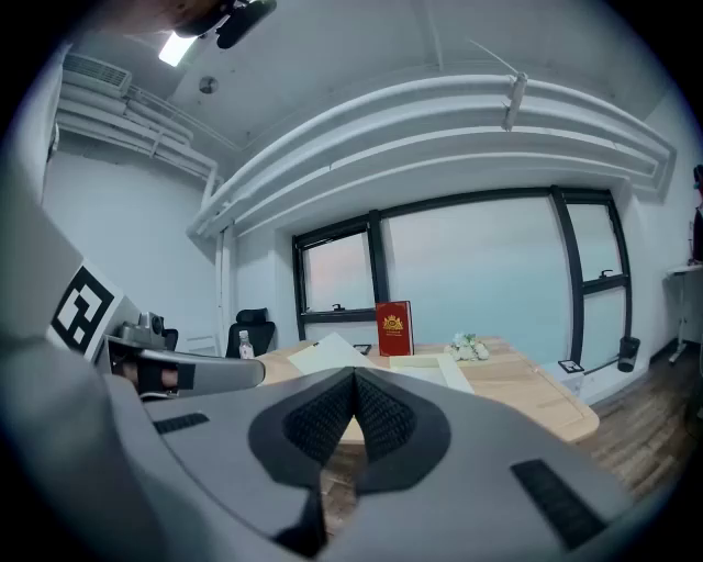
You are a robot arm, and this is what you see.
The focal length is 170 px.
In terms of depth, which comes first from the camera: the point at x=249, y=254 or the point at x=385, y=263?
The point at x=385, y=263.
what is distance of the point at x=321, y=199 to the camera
1.31 meters.
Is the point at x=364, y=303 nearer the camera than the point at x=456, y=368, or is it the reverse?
The point at x=456, y=368.
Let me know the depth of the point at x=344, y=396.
0.08 meters.
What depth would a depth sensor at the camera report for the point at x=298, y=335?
1.64 meters.
